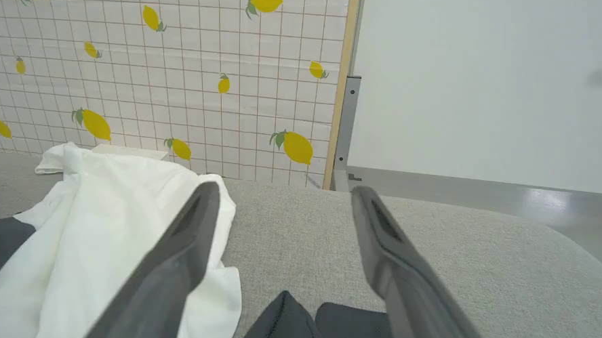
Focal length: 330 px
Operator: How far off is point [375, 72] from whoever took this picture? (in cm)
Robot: Approx. 100.8 cm
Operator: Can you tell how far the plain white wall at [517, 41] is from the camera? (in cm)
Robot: Approx. 94.5 cm
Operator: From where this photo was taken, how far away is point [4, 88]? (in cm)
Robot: Approx. 90.0 cm
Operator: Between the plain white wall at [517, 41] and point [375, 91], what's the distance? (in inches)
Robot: Approx. 15.5 in
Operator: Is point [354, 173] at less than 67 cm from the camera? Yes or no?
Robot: No
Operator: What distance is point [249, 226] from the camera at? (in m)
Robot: Approx. 0.331 m
